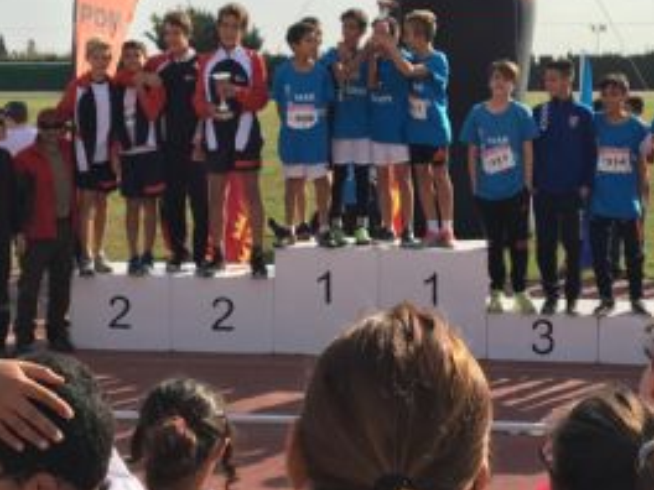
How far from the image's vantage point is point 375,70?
11.2 m

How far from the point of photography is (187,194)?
1225 cm

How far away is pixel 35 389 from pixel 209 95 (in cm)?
901

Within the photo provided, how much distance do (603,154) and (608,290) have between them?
1.18m

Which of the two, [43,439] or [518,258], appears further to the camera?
[518,258]

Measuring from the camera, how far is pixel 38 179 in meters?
10.9

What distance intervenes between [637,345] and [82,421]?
9.39 m

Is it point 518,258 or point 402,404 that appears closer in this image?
point 402,404

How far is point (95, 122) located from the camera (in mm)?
11502

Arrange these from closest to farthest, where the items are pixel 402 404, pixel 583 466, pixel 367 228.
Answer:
pixel 402 404 → pixel 583 466 → pixel 367 228

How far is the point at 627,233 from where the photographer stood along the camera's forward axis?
11.3m

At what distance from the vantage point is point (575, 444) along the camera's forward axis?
6.83 ft

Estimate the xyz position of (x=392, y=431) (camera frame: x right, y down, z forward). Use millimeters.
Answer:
(83, 238, 1682)

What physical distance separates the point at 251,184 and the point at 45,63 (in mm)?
60488

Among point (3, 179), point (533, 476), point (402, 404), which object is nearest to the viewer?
point (402, 404)

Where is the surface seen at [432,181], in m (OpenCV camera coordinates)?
(0.92, -0.55, 11.54)

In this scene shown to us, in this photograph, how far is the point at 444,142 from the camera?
11308 millimetres

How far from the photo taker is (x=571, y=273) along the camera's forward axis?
37.2 ft

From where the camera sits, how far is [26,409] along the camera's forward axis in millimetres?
2388

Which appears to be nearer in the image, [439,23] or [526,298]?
[526,298]

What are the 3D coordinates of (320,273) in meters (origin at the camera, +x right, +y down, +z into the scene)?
(-0.05, 0.25, 11.52)

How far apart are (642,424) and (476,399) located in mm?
431

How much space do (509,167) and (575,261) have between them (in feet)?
3.26
